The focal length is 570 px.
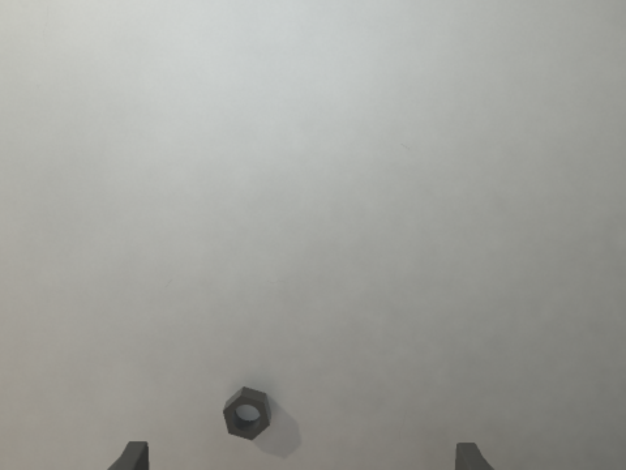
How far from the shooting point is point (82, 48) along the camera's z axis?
0.202 m

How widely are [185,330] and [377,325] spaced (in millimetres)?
73

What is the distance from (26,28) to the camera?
0.659 ft

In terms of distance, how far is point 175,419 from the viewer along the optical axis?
22.3 cm

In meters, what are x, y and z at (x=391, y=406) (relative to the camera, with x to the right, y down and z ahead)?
(0.031, 0.067, 0.221)

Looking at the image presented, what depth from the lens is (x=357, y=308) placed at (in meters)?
0.215

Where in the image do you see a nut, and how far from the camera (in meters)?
(241, 424), 0.218 meters

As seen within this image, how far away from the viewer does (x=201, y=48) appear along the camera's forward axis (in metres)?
0.201

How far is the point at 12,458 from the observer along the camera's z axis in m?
0.226

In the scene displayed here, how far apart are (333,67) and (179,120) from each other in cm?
5.8

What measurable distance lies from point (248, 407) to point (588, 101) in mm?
170

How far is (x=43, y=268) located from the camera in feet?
0.703

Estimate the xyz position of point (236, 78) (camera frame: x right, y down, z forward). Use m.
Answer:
(-0.027, -0.055, 0.203)

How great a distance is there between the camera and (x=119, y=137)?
0.206 m
